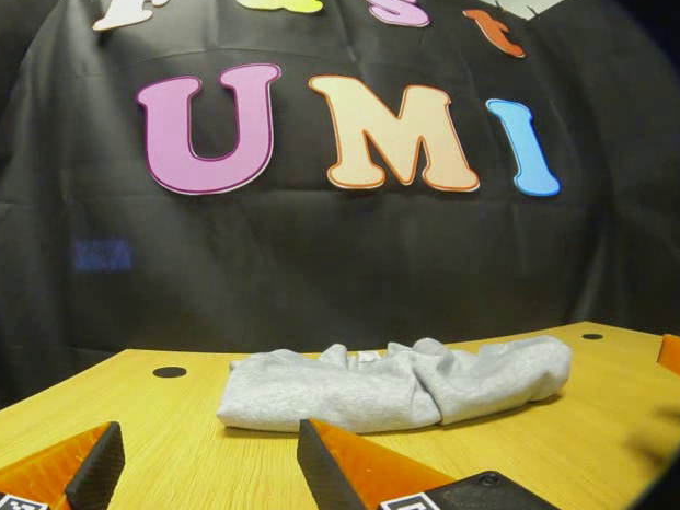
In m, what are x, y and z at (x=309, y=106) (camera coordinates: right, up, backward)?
(-0.039, 0.329, -0.639)

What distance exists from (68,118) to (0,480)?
2.806 feet

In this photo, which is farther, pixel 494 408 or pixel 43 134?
pixel 43 134

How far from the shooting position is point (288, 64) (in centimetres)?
65.1

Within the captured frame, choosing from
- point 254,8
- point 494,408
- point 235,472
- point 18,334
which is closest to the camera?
point 235,472

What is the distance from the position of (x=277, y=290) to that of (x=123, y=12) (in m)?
0.936

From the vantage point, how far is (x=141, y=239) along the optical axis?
0.595 m

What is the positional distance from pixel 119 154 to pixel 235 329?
47.7cm

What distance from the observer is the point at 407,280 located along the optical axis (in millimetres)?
655

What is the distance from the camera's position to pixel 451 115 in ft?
2.303

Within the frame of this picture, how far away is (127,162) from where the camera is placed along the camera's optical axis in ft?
1.953

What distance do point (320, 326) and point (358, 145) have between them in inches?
15.27

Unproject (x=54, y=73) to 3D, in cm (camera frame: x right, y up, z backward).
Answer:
(-65.5, 56.1, -55.6)

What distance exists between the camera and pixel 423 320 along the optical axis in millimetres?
664

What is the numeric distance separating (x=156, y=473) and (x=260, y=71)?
30.07 inches

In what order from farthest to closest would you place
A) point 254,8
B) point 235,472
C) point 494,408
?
point 254,8 → point 494,408 → point 235,472

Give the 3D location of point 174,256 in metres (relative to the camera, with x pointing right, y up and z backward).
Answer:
(-0.308, -0.002, -0.606)

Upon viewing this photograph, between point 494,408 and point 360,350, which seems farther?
point 360,350

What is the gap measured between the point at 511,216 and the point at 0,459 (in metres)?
0.920

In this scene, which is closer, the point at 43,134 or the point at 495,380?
the point at 495,380

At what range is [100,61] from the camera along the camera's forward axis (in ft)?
1.942

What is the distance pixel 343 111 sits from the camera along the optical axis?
2.106ft

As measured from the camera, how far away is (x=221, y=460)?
0.229 m
